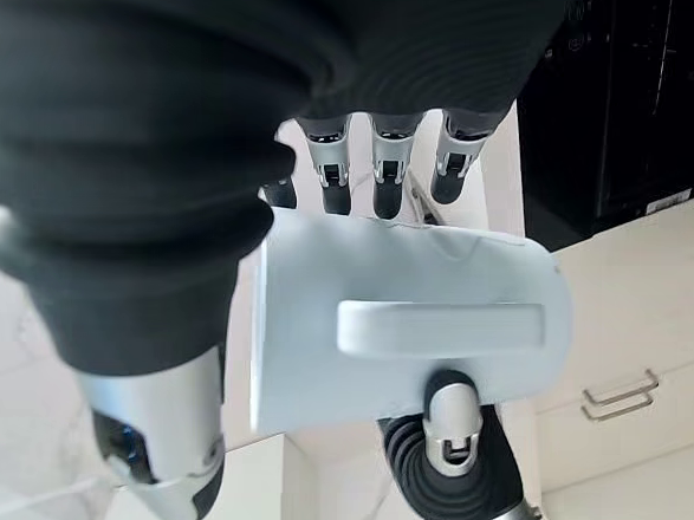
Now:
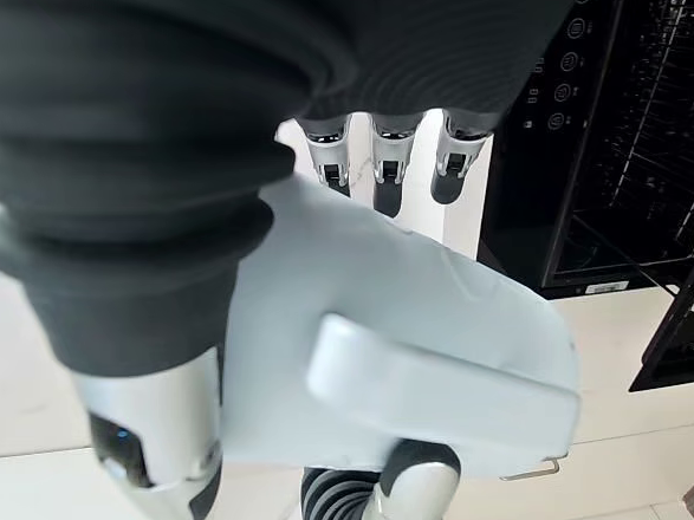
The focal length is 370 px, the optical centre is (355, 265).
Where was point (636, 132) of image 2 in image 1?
[665, 29]
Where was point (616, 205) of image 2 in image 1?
[661, 112]
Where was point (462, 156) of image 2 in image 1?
on the gripper
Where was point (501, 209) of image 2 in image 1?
[537, 148]
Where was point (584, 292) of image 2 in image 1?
[644, 212]
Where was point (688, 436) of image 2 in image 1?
out of view
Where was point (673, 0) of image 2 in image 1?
out of view
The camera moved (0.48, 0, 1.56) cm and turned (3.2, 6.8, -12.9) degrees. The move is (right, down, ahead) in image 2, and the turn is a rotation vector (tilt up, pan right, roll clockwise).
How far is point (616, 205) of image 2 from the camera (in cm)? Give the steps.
Same point in image 1: (661, 112)
Lens distortion: small
Without the rotation = (661, 112) rotated by (-3.2, -6.8, 12.9) degrees = (610, 207)
Parallax in x = 610 − 616 = -6 px, too small to triangulate
Depth by eye ≈ 48.8 cm
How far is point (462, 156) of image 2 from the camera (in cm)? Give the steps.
Same point in image 1: it moves with the camera, so can't triangulate
Depth by eye ≈ 13.7 cm
